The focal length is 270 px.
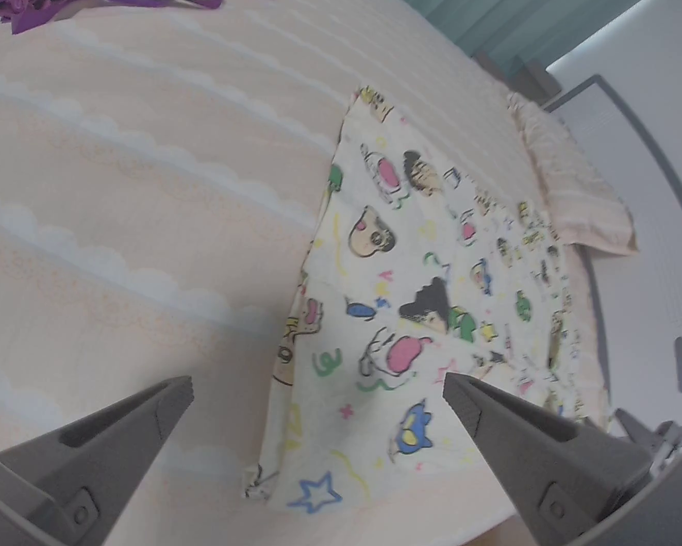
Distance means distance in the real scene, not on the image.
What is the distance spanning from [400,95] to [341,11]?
0.229 metres

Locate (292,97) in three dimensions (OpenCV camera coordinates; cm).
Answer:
(-4.1, -15.7, 20.7)

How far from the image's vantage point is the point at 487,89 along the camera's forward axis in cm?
75.4

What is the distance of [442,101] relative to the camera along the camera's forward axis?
0.413 m

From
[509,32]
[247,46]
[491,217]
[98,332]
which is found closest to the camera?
[98,332]

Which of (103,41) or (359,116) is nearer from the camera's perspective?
(103,41)

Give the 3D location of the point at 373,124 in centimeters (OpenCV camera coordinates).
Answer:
(3.7, -15.6, 25.8)

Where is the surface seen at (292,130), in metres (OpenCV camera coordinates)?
(-0.038, -0.114, 0.195)

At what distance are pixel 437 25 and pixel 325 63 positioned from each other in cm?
134.2

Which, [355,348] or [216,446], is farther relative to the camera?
[355,348]

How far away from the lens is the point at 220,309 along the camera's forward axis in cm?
13.4

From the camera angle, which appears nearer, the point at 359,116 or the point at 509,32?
the point at 359,116

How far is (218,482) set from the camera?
0.108 m

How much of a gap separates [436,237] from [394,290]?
0.308 feet

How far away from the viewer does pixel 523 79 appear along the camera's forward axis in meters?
1.102

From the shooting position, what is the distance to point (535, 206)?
536mm

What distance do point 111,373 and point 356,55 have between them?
0.427 m

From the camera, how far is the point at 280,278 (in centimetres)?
15.9

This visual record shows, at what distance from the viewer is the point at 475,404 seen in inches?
3.15

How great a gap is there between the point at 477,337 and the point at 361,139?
8.68 inches

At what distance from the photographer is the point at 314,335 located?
14.6cm

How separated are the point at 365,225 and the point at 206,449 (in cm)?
17.6

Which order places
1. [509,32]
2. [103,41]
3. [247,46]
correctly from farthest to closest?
[509,32] → [247,46] → [103,41]
